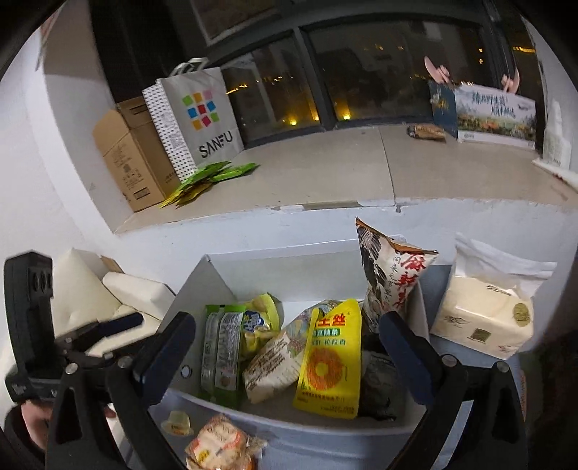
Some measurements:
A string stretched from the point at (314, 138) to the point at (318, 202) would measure 44.2 centimetres.
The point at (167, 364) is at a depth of 7.2 centimetres.
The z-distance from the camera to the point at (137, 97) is 48.0 centimetres.
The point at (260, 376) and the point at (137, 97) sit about 83.3 centimetres from each other.
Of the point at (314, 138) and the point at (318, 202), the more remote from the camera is the point at (314, 138).
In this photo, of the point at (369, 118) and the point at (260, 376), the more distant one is the point at (369, 118).
